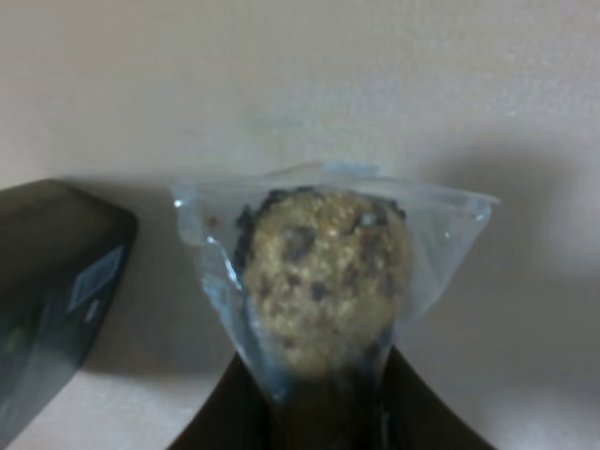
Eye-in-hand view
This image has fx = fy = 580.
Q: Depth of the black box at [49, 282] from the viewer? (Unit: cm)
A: 13.2
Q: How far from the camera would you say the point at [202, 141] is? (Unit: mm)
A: 185
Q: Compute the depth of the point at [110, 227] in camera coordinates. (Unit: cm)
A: 16.6
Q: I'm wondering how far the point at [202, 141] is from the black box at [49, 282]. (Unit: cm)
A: 7.1
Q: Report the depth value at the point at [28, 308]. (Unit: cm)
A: 12.4
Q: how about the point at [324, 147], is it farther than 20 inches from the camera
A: no
